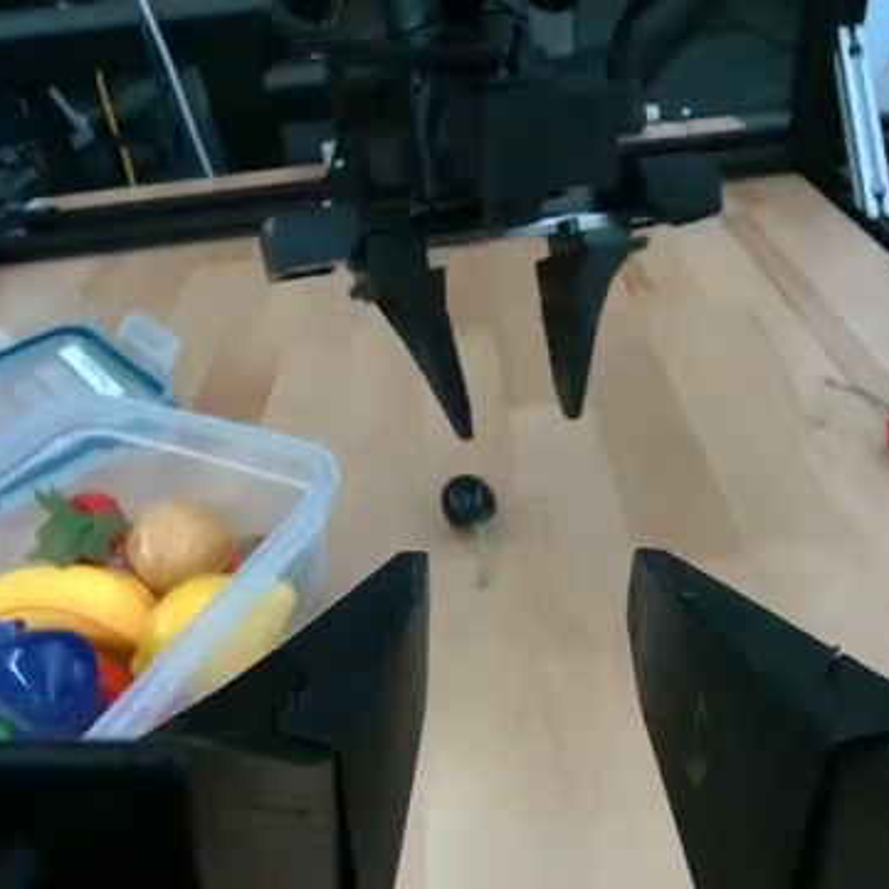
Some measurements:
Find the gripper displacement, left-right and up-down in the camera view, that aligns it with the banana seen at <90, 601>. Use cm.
15.4 cm to the left, 10.5 cm down
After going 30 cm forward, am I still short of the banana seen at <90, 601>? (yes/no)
No
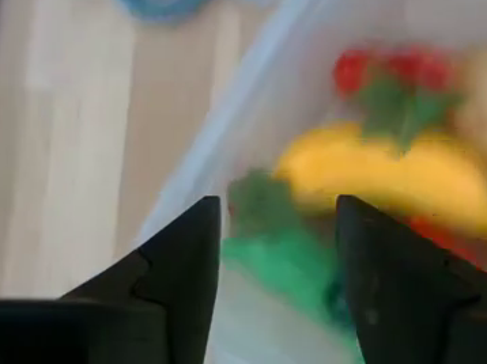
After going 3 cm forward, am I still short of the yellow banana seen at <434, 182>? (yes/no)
Yes
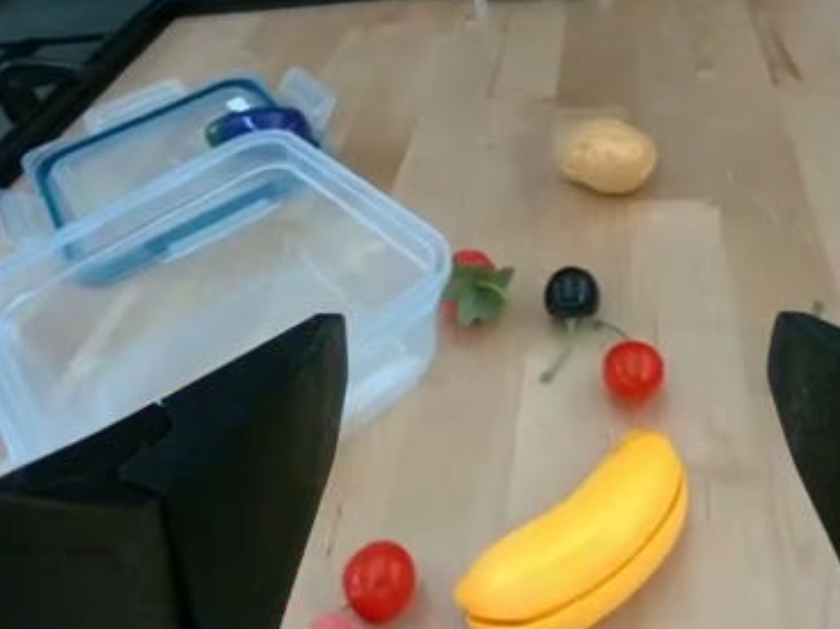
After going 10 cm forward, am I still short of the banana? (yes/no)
No
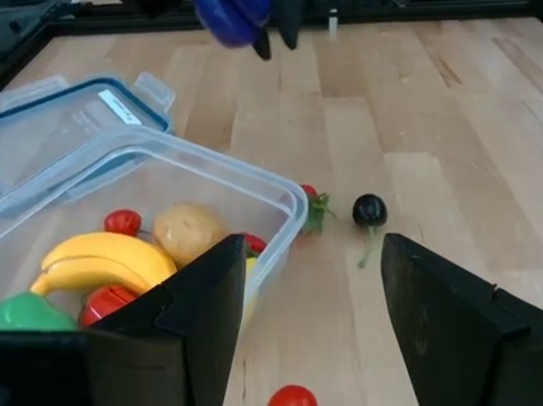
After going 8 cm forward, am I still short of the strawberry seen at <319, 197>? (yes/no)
Yes
